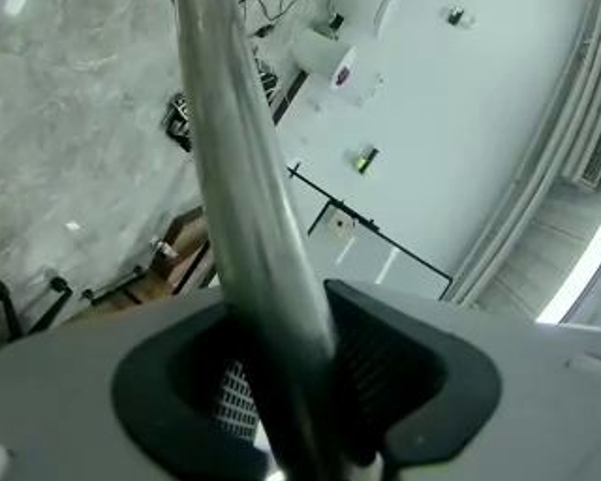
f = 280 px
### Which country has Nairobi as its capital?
Kenya

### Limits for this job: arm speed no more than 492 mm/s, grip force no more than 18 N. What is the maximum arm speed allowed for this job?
492 mm/s

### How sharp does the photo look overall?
Rather soft and slightly blurry

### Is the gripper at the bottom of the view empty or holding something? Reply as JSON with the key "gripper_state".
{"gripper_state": "holding something"}

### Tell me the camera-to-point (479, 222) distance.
Point (479, 222) sits about 2.69 m away.

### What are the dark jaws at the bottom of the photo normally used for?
They are used to grasp and hold objects.

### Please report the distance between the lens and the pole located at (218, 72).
I'd say 0.09 m.

